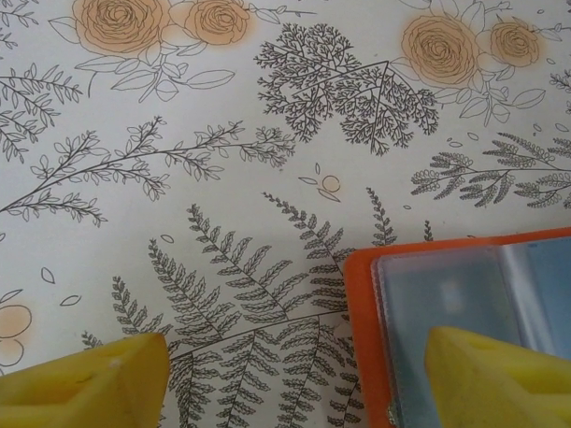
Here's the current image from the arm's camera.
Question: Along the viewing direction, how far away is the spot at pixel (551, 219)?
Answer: The depth is 0.159 m.

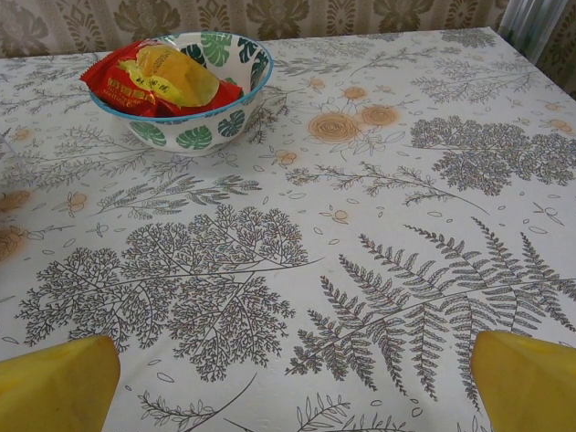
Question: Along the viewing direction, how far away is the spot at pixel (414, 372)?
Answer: The depth is 0.160 m.

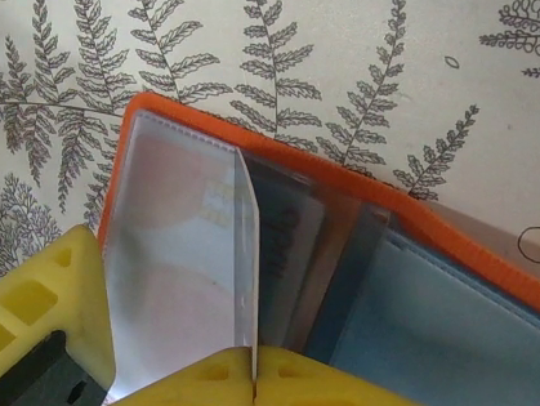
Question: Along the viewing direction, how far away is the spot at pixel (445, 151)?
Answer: The depth is 0.107 m.

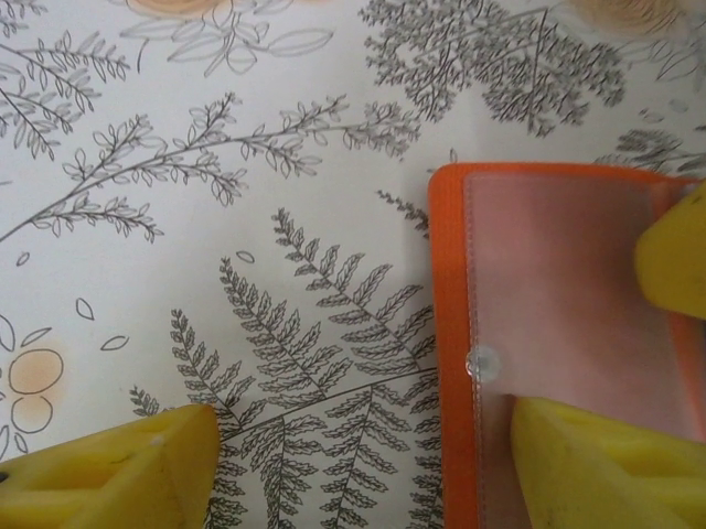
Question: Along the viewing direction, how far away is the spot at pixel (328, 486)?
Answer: The depth is 0.102 m.

